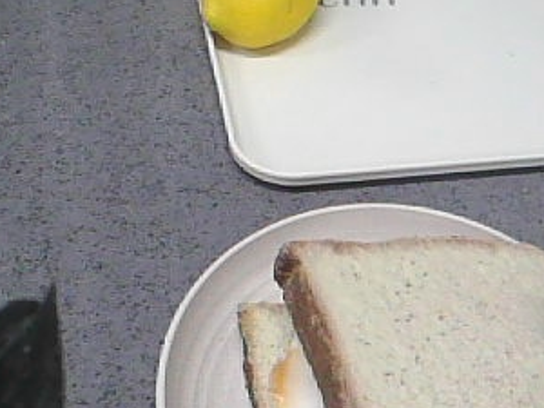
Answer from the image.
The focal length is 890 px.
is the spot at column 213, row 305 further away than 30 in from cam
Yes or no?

No

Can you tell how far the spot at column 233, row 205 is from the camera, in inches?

~18.2 in

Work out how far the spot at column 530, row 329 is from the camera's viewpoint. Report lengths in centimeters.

~37.4 cm

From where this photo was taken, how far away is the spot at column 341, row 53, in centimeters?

~56.7 cm

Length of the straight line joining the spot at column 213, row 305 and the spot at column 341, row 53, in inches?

~9.2 in

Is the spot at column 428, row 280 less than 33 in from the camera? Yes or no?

Yes

